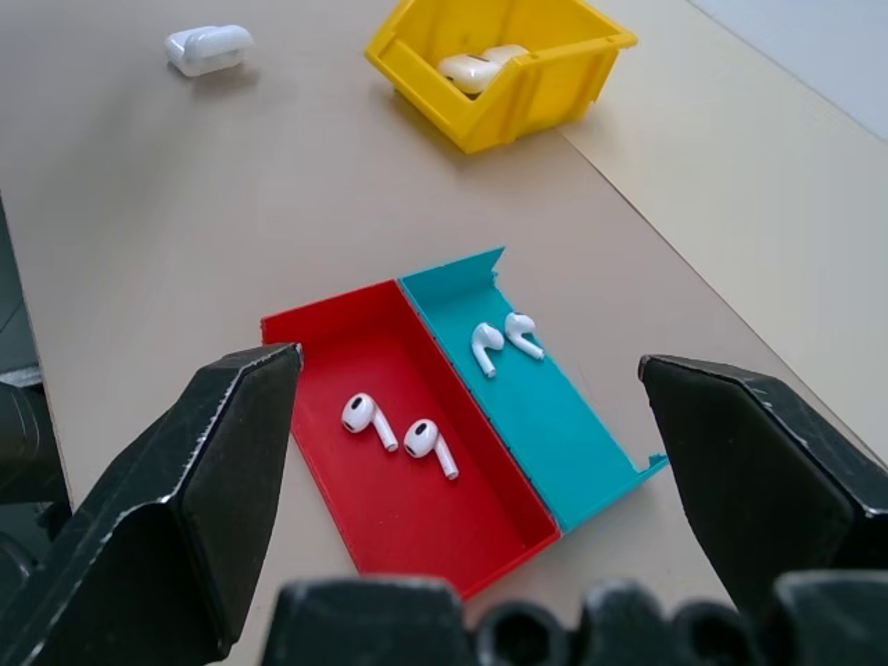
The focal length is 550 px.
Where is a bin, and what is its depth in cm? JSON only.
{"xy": [547, 86], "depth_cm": 40.4}
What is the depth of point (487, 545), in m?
0.240
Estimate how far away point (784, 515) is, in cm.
6.5
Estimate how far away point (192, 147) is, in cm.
36.8
